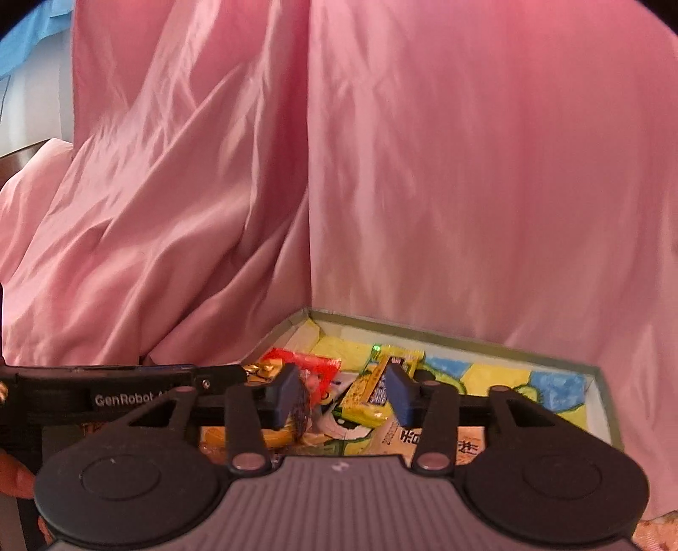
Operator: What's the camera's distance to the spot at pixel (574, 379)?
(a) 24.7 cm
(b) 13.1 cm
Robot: a
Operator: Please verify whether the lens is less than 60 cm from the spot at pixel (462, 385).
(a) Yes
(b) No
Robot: a
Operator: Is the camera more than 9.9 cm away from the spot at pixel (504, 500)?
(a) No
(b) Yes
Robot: a
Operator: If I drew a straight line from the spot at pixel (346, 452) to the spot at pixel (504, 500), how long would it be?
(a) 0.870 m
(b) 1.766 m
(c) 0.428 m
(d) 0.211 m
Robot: d
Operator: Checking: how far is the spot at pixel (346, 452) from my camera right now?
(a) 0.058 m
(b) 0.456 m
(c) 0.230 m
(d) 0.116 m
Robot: c
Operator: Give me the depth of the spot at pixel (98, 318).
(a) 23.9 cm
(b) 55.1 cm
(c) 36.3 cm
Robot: a
